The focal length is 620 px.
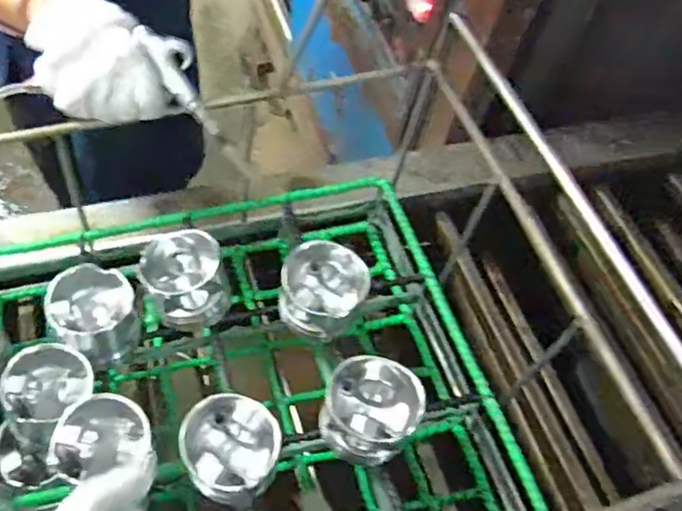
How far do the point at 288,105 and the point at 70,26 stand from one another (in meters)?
1.33

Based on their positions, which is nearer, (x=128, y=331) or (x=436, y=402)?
(x=128, y=331)

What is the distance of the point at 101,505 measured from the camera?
355 millimetres

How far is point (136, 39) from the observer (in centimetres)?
56.9

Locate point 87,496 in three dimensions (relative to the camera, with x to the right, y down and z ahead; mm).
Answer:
(-158, 151, 353)

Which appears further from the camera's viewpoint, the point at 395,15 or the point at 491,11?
the point at 395,15

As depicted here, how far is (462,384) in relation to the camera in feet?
2.37

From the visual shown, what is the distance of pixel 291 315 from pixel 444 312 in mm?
188

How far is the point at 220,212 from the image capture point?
2.608 feet

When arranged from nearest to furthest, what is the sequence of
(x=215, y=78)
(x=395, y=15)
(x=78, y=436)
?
(x=78, y=436) → (x=395, y=15) → (x=215, y=78)

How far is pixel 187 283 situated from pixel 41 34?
270 mm

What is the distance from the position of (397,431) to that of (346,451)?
0.177ft

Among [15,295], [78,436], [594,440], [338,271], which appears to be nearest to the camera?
[78,436]

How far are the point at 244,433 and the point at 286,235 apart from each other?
0.33 m

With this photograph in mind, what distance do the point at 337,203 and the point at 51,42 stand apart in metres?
0.41

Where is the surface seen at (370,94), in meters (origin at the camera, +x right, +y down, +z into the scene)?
(0.046, -0.302, 1.254)

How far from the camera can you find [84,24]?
55.3cm

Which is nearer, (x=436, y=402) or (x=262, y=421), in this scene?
(x=262, y=421)

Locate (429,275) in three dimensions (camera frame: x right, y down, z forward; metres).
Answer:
(0.098, 0.027, 0.755)

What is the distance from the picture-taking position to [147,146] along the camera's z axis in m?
1.03

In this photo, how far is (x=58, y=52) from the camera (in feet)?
1.81

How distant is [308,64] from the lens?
61.86 inches

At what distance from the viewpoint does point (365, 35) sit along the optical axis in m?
1.22
